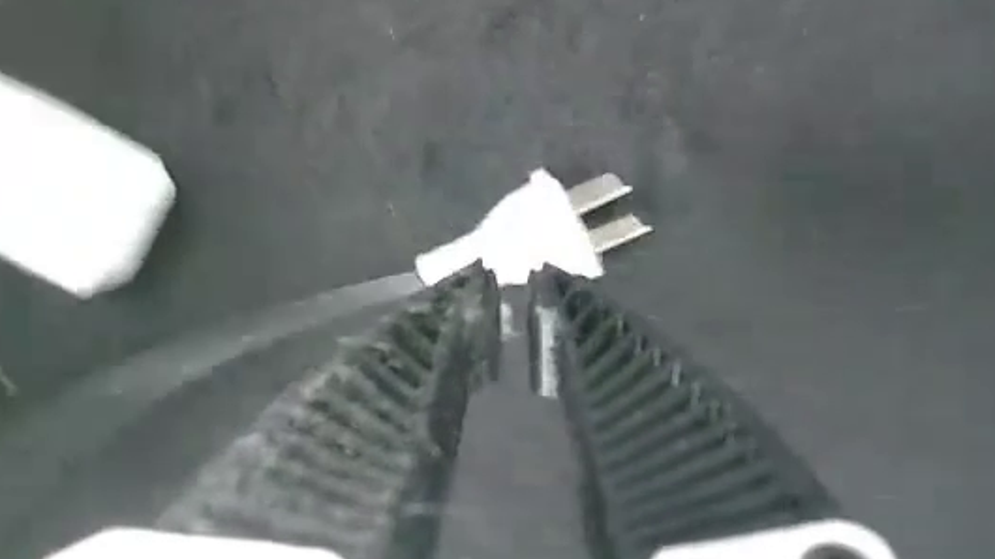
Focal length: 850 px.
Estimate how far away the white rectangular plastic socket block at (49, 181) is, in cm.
18.5
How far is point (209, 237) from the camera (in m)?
0.203
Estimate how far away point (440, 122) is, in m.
0.200
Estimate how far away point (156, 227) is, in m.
0.203
